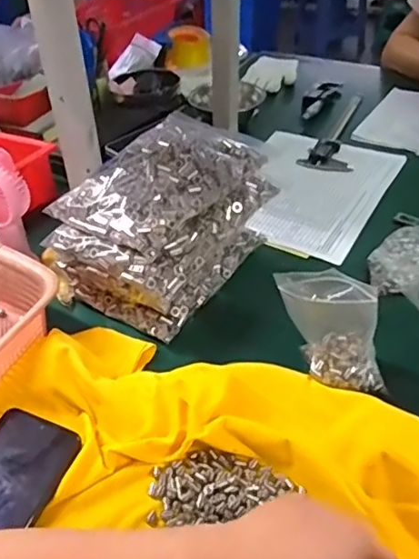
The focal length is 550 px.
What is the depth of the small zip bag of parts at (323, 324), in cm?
49.6
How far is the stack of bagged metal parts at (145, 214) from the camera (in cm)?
61.3
